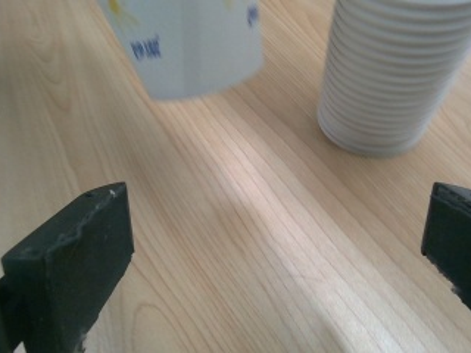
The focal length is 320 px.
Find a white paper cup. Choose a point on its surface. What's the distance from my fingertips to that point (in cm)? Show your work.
Where the fingertips would meet: at (273, 194), depth: about 11.2 cm
White paper cup: at (401, 41), depth: about 14.2 cm
Ahead = object depth - fingertip depth = 14.2 - 11.2 = 3.0 cm
Right of the fingertips: about 6.0 cm
Down from the fingertips: about -6.7 cm
Total distance = sqrt(ahead^2 + right^2 + down^2) = sqrt(3.0^2 + 6.0^2 + (-6.7)^2) = 9.5 cm
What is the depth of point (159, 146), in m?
0.221
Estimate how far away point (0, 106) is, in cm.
25.8
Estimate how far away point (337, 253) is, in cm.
17.0
